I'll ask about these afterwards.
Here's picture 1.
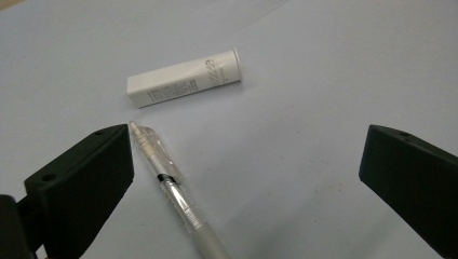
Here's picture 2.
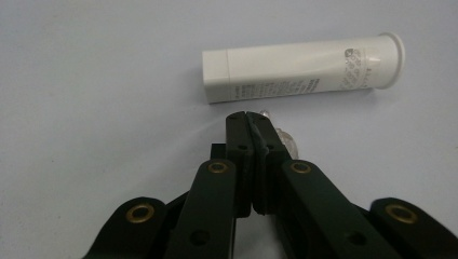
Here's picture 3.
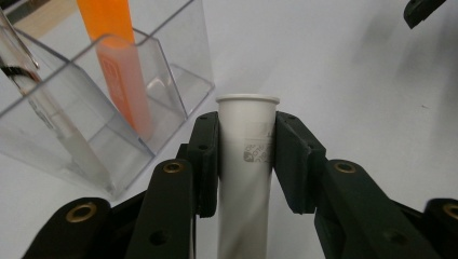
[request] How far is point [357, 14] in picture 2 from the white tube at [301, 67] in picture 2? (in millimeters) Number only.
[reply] 75
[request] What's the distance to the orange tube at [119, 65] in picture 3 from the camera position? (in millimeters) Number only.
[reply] 121
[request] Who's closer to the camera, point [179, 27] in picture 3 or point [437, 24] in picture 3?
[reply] point [179, 27] in picture 3
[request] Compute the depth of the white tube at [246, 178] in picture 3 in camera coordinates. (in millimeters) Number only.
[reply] 93
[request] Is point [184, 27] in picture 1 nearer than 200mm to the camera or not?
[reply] No
